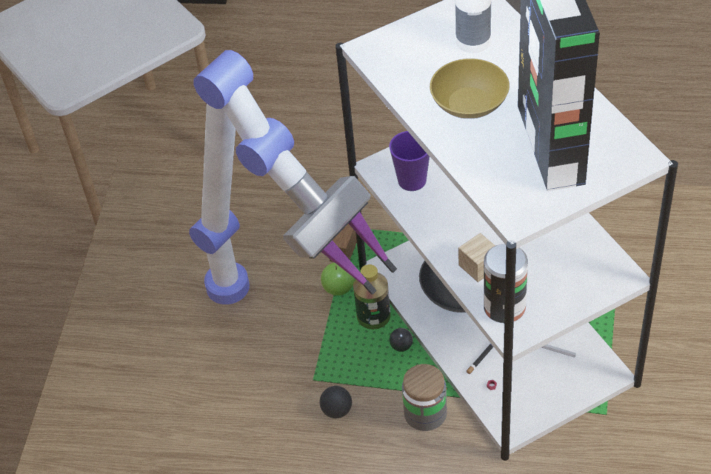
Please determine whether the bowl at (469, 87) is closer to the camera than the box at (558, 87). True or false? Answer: false
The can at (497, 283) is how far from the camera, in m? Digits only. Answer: 1.99
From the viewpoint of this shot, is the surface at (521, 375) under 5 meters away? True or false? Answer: true
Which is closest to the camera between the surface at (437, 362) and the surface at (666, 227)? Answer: surface at (666, 227)
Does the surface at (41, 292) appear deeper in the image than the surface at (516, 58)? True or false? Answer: true
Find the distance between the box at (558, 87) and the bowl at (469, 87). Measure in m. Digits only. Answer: 0.31
